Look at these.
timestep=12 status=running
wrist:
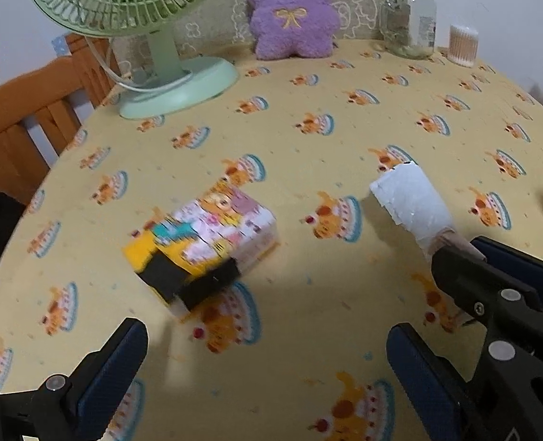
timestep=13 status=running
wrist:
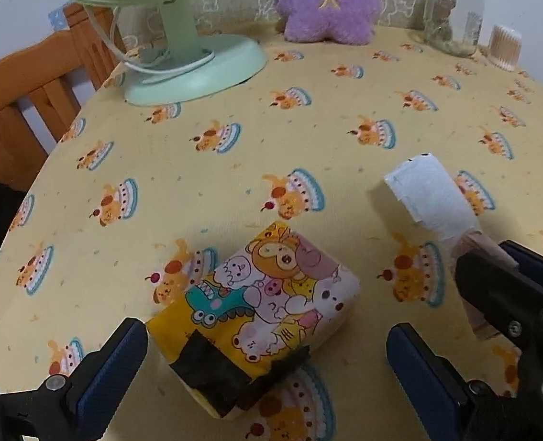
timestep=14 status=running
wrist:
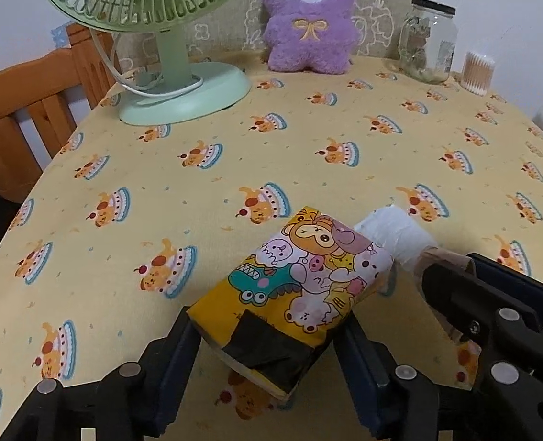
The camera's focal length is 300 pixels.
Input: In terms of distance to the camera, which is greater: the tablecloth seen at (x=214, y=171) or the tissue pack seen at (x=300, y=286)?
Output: tablecloth
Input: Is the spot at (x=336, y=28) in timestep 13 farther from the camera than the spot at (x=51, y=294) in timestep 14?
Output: Yes.
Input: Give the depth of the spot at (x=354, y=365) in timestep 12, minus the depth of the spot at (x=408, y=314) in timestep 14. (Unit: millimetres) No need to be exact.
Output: -22
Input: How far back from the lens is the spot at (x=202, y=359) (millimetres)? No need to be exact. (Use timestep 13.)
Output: 94
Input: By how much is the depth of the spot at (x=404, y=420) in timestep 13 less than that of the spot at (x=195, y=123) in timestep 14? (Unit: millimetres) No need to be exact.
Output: 200
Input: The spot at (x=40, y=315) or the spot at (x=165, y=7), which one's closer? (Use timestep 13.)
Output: spot at (x=40, y=315)
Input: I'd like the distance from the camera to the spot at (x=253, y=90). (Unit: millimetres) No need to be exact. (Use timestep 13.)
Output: 262
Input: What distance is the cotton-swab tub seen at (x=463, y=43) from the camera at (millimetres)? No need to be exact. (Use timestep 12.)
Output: 362
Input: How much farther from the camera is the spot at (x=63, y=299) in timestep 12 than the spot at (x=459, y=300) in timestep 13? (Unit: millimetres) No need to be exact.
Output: 37
